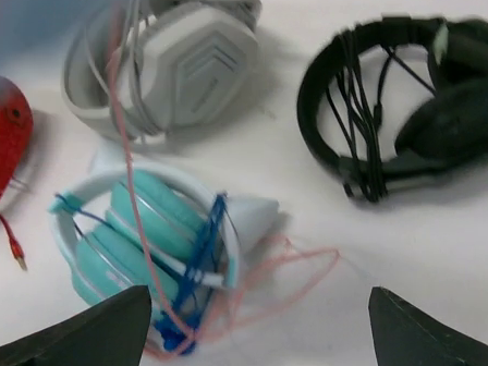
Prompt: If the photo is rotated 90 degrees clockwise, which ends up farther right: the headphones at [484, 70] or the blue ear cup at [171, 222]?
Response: the headphones

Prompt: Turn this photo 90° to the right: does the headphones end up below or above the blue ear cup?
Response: below

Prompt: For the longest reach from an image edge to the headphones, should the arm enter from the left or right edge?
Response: left

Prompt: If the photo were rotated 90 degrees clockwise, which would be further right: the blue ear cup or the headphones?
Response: the headphones

